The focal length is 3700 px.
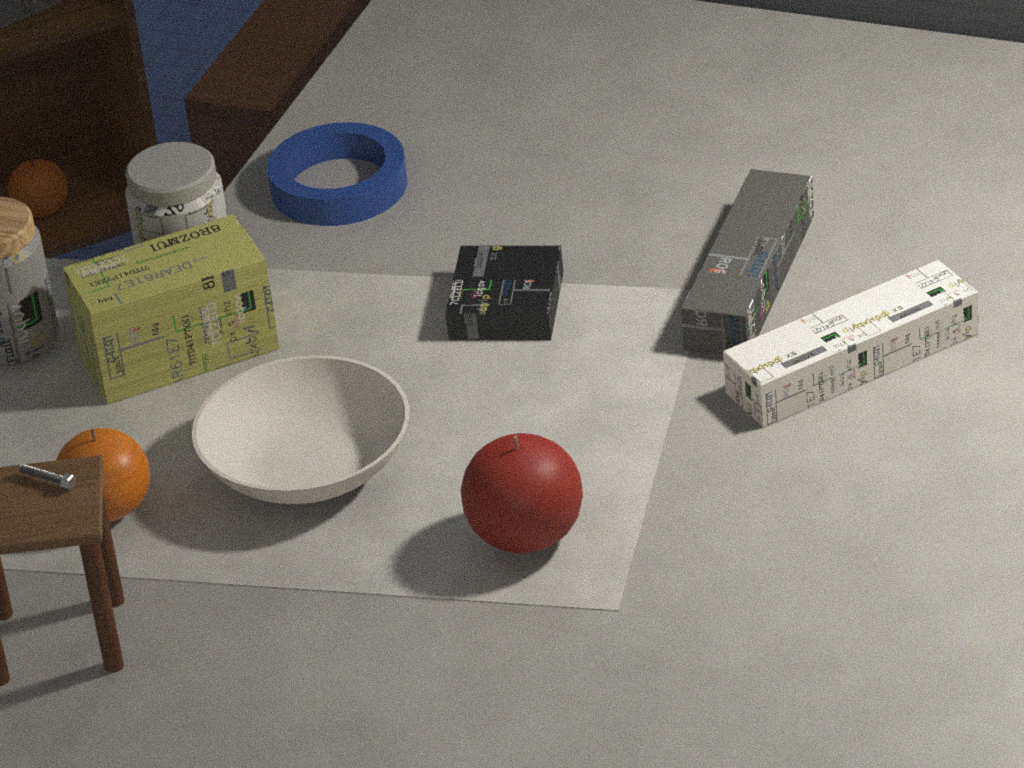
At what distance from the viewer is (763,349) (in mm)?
2544

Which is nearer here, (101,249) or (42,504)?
(42,504)

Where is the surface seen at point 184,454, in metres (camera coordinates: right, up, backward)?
(-0.227, -0.049, -2.568)

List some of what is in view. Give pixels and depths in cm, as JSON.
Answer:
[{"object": "bolt", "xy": [49, 476], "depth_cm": 236.1}]

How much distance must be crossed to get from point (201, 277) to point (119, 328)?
0.068 m

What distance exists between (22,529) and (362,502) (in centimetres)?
27.3

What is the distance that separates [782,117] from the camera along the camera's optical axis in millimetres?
2840

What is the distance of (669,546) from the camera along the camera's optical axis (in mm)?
2443

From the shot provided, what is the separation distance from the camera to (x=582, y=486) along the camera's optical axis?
98.45 inches

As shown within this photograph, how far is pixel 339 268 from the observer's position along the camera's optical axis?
273.1cm

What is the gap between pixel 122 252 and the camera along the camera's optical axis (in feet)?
8.628

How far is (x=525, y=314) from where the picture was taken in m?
2.623

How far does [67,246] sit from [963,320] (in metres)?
2.007

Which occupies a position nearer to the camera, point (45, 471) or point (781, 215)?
point (45, 471)

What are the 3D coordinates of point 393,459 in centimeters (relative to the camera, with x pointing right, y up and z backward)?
(-8.1, -5.2, -254.2)

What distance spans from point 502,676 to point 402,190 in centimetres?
55.9

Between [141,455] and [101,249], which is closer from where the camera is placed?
[141,455]

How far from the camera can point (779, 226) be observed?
2658 millimetres
